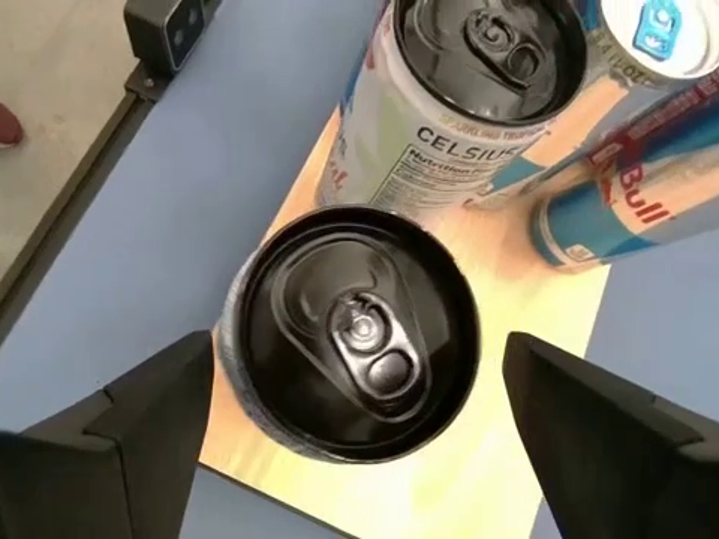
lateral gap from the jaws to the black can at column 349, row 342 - 0.5cm to the left
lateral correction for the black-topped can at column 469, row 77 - 2.7cm to the right
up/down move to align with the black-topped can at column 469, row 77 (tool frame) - 5.9cm up
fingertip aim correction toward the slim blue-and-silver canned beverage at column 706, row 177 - 13.9cm to the right; 2.4cm up
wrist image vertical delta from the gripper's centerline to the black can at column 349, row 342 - 0.4cm up
